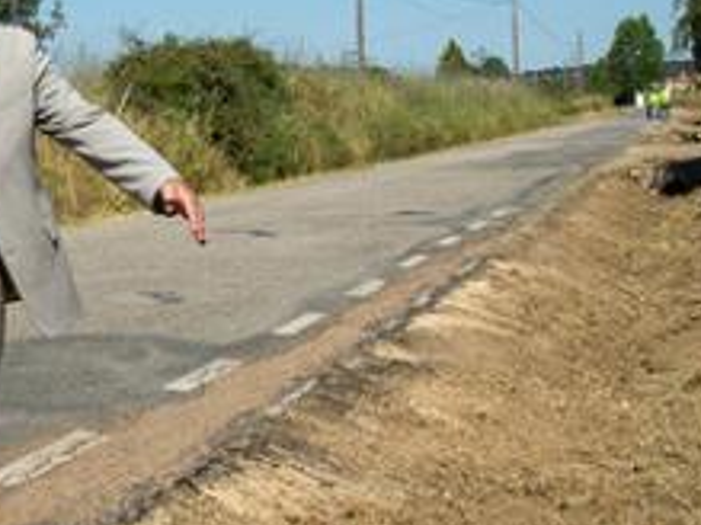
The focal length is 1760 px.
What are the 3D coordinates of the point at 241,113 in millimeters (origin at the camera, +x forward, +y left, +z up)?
(29918, 1841, 2512)

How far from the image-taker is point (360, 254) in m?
15.4

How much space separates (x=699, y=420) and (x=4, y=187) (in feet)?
16.7

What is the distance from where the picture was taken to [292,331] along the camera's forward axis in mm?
10783

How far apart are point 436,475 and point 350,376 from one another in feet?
3.84

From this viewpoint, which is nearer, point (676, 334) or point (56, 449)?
point (56, 449)

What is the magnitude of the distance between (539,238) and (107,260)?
12.4ft

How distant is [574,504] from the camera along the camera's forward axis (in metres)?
7.53

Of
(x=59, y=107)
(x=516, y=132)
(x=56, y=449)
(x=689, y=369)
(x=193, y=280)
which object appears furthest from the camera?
(x=516, y=132)

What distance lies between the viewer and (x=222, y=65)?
29.7m

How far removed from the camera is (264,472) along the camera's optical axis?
22.2 ft

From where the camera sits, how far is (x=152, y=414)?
8.10m

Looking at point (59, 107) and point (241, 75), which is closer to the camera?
point (59, 107)

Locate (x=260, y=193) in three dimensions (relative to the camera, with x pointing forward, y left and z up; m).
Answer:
(26.24, 1.33, 1.02)

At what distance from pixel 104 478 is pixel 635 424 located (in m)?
3.32

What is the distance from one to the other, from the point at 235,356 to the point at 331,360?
3.17 ft

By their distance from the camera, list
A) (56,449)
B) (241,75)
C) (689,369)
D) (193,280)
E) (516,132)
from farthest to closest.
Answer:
1. (516,132)
2. (241,75)
3. (193,280)
4. (689,369)
5. (56,449)

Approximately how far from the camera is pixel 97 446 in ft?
24.1

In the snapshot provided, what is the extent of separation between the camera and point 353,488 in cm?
707

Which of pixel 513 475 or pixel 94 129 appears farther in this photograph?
pixel 513 475

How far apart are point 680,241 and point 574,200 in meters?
3.37

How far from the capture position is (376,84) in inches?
1808

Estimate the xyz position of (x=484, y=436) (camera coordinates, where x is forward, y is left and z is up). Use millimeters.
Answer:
(8397, -625, -821)
